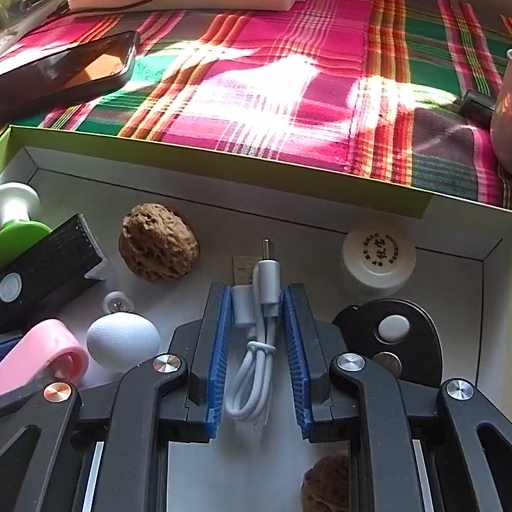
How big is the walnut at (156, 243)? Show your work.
Real span: about 3.0 cm
Edges: (136, 206), (176, 279)
Span in the image = sqrt((176 - 136)^2 + (279 - 206)^2) = 83 px
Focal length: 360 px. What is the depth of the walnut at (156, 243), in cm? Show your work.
Depth = focal length * real span / span in the image = 360 * 3.0 / 83 = 13.0 cm
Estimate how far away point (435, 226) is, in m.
0.120
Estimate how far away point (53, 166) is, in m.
0.177
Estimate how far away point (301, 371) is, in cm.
7.7
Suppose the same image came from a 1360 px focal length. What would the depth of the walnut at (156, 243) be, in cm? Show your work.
Depth = focal length * real span / span in the image = 1360 * 3.0 / 83 = 49.2 cm
